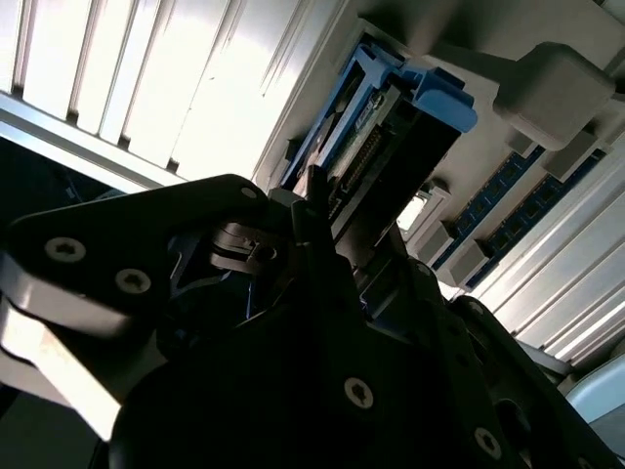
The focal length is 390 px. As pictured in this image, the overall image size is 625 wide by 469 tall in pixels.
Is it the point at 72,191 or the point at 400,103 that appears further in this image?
the point at 72,191

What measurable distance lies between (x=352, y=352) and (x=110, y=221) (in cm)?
5.5

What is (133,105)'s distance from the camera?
282 mm

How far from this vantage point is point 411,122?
11.3cm

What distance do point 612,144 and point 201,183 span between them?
319 mm

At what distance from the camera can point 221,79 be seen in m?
0.272

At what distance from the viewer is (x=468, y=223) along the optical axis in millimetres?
294

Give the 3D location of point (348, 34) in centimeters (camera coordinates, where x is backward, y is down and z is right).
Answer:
(-25.0, -12.9, 2.4)

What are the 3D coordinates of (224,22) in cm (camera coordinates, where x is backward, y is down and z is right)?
(-25.3, -13.9, -5.8)

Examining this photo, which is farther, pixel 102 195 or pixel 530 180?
pixel 102 195

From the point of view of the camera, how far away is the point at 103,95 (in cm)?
27.8

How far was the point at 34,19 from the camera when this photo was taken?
0.254 metres

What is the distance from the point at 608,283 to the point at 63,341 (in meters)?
0.427

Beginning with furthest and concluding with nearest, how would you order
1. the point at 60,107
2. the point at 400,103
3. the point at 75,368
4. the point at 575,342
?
the point at 575,342 > the point at 60,107 > the point at 400,103 > the point at 75,368

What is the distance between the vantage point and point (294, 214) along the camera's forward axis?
0.373 feet

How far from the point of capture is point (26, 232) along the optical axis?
6.8 centimetres

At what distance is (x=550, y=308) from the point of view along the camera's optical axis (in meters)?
0.367

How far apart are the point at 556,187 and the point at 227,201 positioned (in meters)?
0.266

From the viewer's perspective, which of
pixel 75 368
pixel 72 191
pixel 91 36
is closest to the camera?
pixel 75 368

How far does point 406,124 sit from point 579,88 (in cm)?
6.8

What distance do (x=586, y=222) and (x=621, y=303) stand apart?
0.355ft

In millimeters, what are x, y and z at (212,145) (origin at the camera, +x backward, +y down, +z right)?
(-296, -67, -76)

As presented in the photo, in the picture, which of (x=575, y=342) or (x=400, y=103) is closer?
(x=400, y=103)
